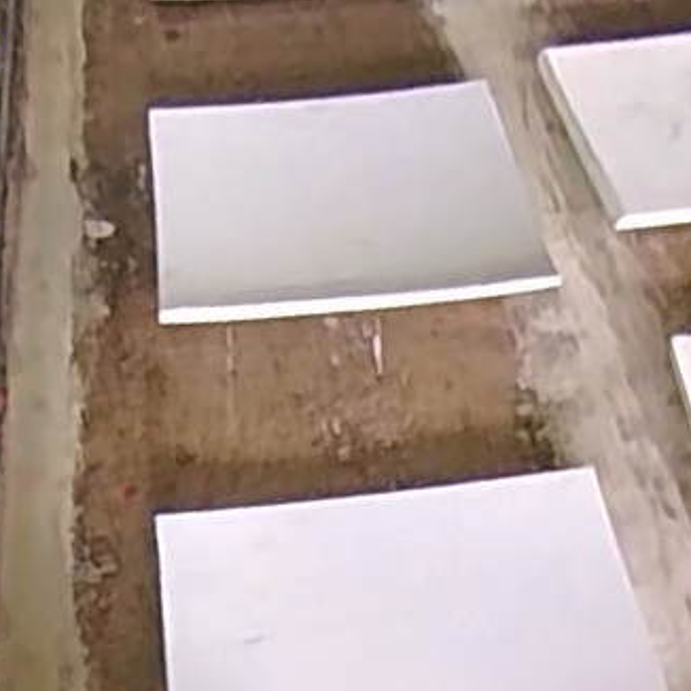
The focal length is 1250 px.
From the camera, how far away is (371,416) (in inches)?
31.63

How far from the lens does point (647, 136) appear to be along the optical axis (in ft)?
3.108

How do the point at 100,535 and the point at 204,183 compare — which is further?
the point at 204,183

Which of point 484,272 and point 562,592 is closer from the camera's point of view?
point 562,592

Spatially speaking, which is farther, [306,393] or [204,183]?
[204,183]

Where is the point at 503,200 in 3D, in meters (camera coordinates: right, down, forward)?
(0.111, -0.102, 0.897)

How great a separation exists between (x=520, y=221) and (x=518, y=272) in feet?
0.143

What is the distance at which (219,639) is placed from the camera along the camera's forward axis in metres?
0.694

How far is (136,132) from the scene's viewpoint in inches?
37.64

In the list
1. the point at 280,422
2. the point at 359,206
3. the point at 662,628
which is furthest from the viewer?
the point at 359,206

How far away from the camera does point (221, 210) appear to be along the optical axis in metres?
0.901

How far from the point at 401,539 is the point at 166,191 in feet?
1.093

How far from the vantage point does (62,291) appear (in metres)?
0.871

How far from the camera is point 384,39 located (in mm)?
1024

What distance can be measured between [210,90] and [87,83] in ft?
0.329

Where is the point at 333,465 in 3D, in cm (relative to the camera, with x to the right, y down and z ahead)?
(-0.8, 7.5, 78.2)

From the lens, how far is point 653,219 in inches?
35.44

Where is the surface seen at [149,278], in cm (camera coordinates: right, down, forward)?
(-13.7, -4.6, 87.1)

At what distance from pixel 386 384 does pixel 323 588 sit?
15.9cm

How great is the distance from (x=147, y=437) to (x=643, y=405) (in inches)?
12.49

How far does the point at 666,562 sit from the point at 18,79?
0.607m

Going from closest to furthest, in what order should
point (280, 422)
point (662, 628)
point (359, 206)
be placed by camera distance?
point (662, 628), point (280, 422), point (359, 206)

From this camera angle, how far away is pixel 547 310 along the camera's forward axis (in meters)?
0.855
